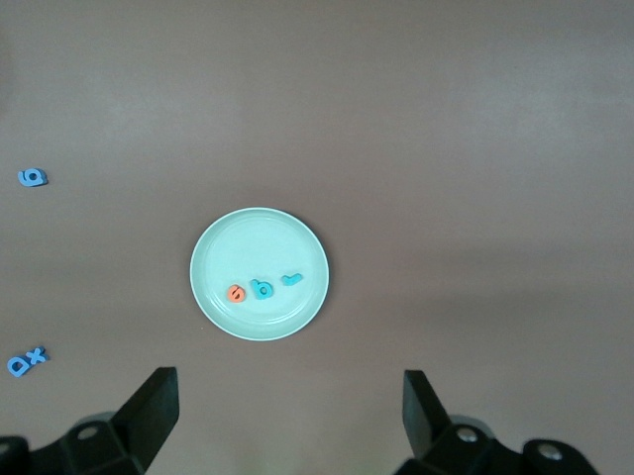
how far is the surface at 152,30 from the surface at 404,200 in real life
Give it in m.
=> 0.416 m
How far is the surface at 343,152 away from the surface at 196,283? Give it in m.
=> 0.283 m
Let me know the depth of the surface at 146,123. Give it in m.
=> 0.534 m
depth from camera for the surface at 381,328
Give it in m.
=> 0.589 m
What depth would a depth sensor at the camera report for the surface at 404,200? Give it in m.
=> 0.552 m
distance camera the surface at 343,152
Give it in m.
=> 0.540 m
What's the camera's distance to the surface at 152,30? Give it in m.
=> 0.510 m
